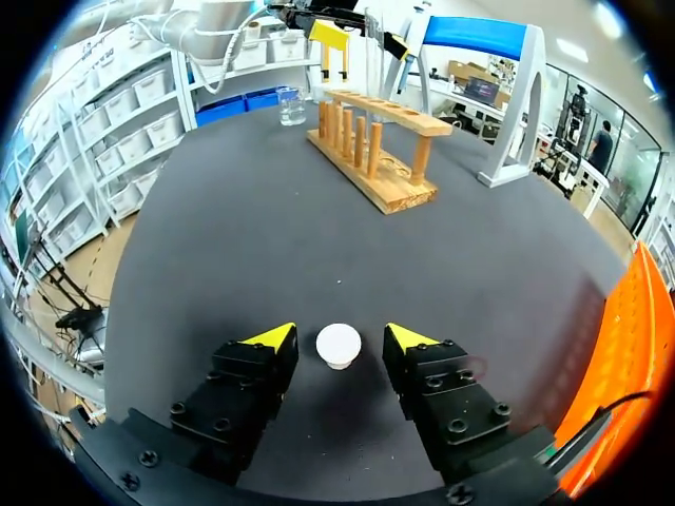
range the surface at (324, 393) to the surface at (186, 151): 544 mm.
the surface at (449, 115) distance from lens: 2428 mm.
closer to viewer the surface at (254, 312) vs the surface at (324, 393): The surface at (324, 393).
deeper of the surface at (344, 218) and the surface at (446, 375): The surface at (344, 218).
